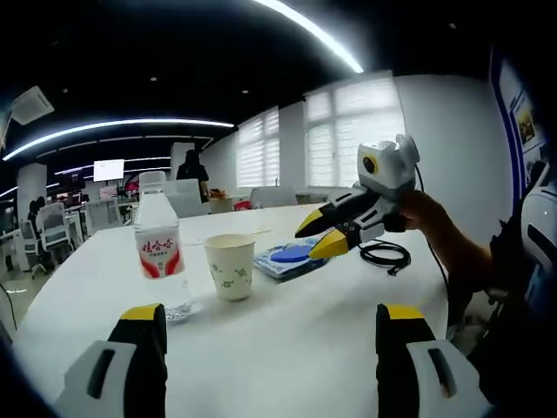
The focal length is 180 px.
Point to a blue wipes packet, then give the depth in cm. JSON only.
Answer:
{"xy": [291, 258], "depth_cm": 35.2}

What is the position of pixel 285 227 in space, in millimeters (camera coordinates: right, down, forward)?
(31, 24, 702)

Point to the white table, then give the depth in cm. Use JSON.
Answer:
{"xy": [287, 348], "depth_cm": 15.0}

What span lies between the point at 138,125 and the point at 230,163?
9.123 feet

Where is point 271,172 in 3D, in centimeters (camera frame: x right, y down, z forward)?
(-11.3, -97.2, 362.1)

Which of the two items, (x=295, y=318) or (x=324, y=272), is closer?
(x=295, y=318)

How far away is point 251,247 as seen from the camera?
232 millimetres

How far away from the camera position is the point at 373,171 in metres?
0.214

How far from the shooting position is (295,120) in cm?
293.9

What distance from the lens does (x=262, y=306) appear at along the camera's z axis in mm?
223

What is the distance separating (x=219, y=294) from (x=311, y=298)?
5.07 inches

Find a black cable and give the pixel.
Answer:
(383,254)

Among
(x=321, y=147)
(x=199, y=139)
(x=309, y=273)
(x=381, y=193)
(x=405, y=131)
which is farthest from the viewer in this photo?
(x=199, y=139)

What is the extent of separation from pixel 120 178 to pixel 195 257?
3.160m

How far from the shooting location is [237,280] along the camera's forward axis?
228 mm

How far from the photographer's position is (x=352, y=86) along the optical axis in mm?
2022

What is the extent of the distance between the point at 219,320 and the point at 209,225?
2.079 ft

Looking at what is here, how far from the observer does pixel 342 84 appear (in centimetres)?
213.0

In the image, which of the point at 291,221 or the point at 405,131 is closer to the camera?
the point at 291,221

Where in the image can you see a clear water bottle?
(157, 261)

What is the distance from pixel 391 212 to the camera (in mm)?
202

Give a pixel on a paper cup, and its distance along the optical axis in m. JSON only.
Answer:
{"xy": [230, 266], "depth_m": 0.220}
